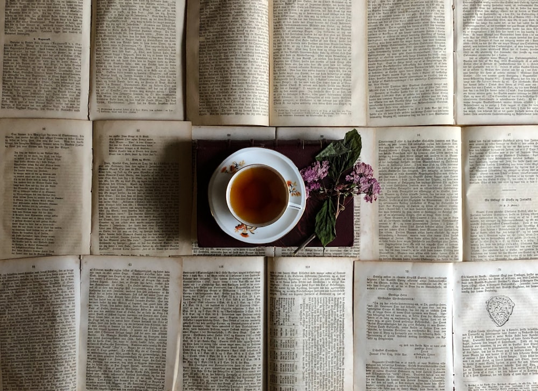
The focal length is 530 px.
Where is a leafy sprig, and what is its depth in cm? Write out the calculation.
Location: (338, 184)
Edge pixels: (296, 253), (356, 130)
Size in pixels = √((356 - 296)² + (253 - 130)²) = 137 px
True size ≈ 20.0 cm
Distance = focal length · true size / size in pixels = 530 · 20.0 / 137 = 77.4 cm
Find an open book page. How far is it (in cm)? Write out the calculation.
Location: (141, 187)
Edge pixels: (140, 254), (142, 121)
Size in pixels = √((142 - 140)² + (254 - 121)²) = 133 px
True size ≈ 20.6 cm
Distance = focal length · true size / size in pixels = 530 · 20.6 / 133 = 82.1 cm
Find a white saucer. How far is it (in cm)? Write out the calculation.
Location: (220, 195)
Edge pixels: (241, 240), (271, 150)
Size in pixels = √((271 - 241)² + (240 - 150)²) = 95 px
True size ≈ 13.5 cm
Distance = focal length · true size / size in pixels = 530 · 13.5 / 95 = 75.3 cm
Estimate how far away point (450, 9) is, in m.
0.825
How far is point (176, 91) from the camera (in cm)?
82.6
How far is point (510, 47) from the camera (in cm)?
83.3
